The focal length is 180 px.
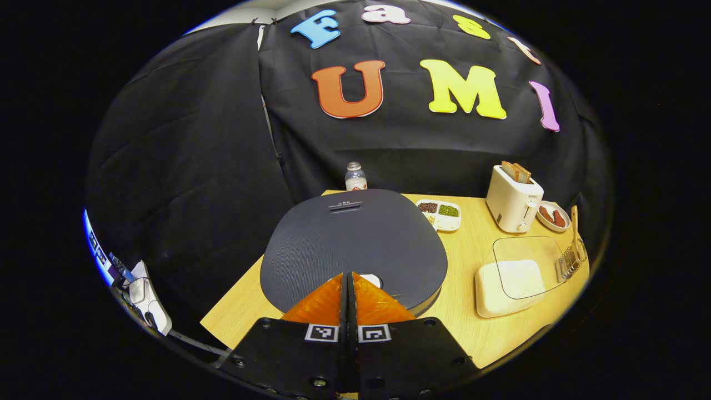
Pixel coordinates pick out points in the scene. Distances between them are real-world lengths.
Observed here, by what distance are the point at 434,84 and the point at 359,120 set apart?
366mm

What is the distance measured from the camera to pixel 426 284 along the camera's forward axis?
0.426ft

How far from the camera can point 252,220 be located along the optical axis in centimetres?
74.8

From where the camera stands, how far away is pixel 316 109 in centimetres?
67.7

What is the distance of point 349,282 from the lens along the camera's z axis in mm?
123

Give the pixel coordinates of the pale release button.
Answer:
(371,279)

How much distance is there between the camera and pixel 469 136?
1.846 feet

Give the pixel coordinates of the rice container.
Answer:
(508,280)

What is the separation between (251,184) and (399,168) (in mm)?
670

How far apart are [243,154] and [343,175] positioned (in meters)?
0.48

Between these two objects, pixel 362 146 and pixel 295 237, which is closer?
pixel 295 237

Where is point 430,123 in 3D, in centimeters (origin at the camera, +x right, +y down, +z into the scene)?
(29.2, -34.4, 59.1)

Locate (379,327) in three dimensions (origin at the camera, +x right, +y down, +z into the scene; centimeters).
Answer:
(1.1, 6.8, 6.2)

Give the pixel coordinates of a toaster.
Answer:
[514, 198]

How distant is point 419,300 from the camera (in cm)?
11.8

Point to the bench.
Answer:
(471,328)

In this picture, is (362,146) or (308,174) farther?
(308,174)

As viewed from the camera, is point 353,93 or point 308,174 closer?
point 353,93

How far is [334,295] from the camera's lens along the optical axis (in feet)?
0.34

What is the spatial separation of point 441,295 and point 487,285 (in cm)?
9.5

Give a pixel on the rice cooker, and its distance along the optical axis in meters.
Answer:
(353, 244), 0.181 meters

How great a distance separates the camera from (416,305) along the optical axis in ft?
0.38
